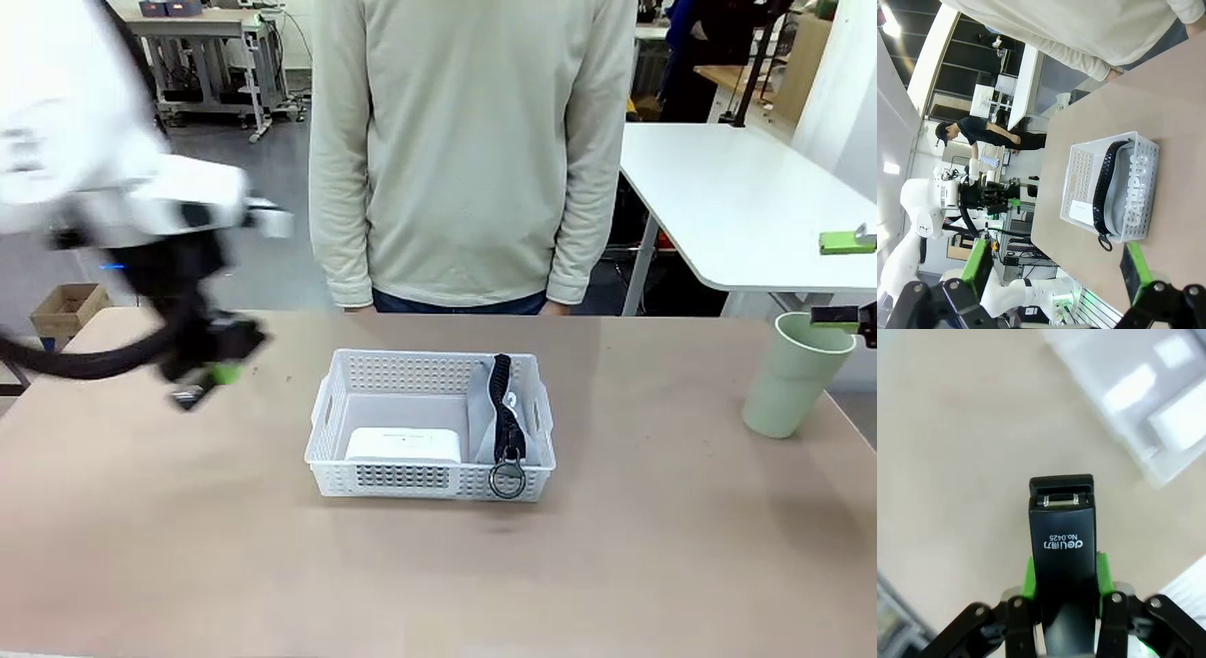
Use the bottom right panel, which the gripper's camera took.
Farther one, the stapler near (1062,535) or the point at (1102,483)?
The point at (1102,483).
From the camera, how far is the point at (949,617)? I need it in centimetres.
40.6 centimetres.
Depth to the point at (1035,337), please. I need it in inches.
11.6 inches.
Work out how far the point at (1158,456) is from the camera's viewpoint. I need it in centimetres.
31.2 centimetres.
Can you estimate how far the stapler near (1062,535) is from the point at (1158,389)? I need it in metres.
0.286 metres.
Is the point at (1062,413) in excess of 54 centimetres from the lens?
No.
